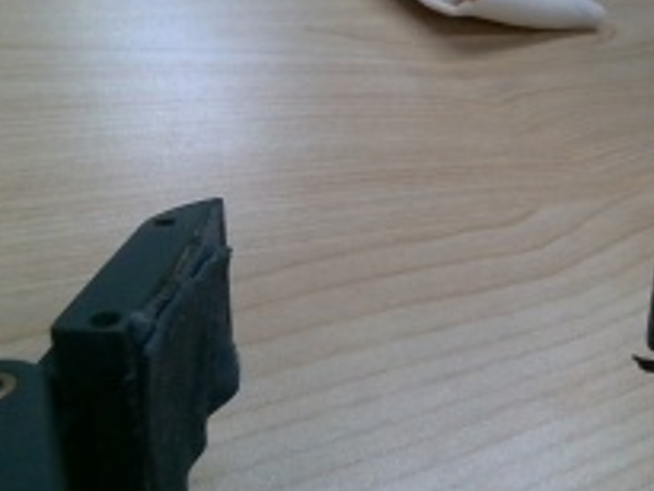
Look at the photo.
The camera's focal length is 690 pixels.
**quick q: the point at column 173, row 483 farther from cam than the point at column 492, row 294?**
no

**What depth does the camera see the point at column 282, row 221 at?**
roughly 166 mm

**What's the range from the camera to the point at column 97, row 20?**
roughly 210 mm

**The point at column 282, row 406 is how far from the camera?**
roughly 132 mm

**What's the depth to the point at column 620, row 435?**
roughly 141 mm

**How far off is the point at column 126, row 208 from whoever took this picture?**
roughly 159 mm

